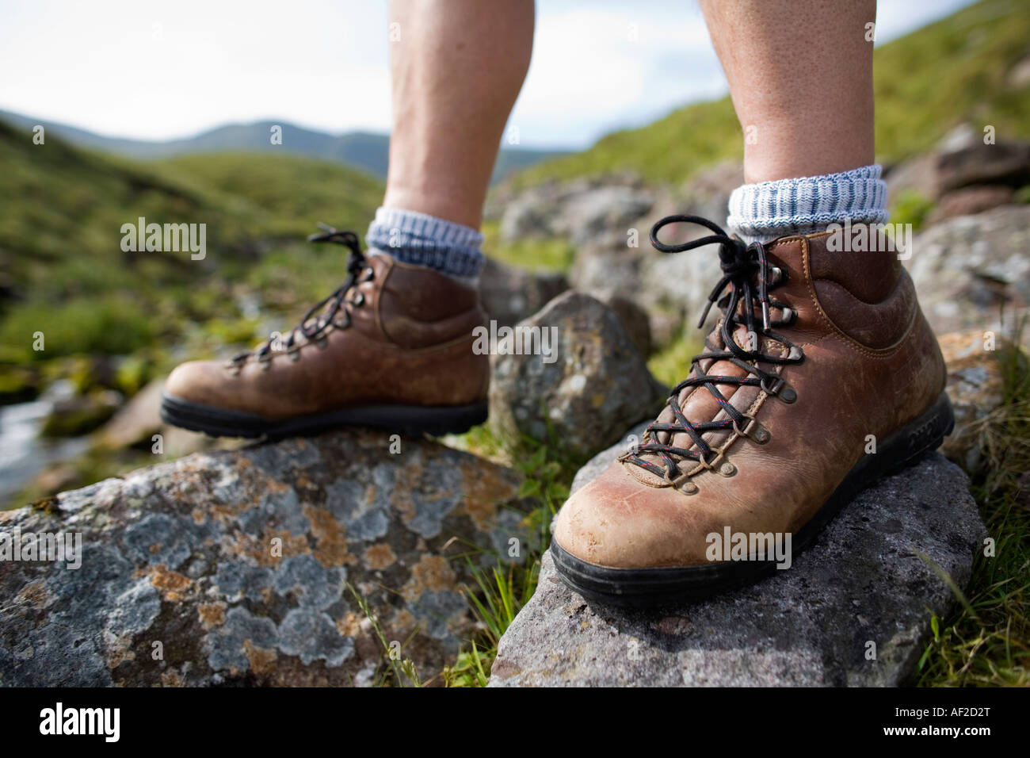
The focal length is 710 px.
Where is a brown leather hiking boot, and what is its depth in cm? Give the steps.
Location: (761, 423)
Edges: (597, 596), (906, 274)
Span in the image = sqrt((906 - 597)^2 + (596 - 274)^2) = 446 px
Actual span: about 29.7 cm
Distance = focal length * actual span / span in the image = 710 * 29.7 / 446 = 47.3 cm
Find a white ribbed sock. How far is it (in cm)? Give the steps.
Location: (806, 203)
Edges: (726, 220), (885, 191)
Span in the image = sqrt((885 - 726)^2 + (220 - 191)^2) = 162 px
Actual span: about 10.8 cm
Distance = focal length * actual span / span in the image = 710 * 10.8 / 162 = 47.3 cm
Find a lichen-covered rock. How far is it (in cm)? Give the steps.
Location: (779, 613)
Edges: (490, 679), (981, 547)
Span in the image = sqrt((981 - 490)^2 + (679 - 547)^2) = 508 px
Actual span: about 31.2 cm
Distance = focal length * actual span / span in the image = 710 * 31.2 / 508 = 43.6 cm
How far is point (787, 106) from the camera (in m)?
0.467
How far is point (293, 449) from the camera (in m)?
0.665
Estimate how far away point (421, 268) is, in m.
0.658
